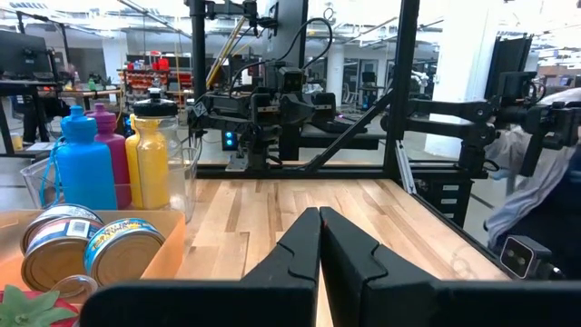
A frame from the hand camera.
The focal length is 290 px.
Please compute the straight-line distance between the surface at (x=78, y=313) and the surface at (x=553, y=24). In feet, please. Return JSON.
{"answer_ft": 19.0}
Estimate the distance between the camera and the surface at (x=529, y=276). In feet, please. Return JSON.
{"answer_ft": 1.2}
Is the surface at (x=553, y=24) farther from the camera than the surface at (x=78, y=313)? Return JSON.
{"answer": true}
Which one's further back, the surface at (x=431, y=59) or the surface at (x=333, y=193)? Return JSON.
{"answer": "surface at (x=431, y=59)"}
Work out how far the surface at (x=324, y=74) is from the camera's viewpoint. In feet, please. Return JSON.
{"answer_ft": 14.9}
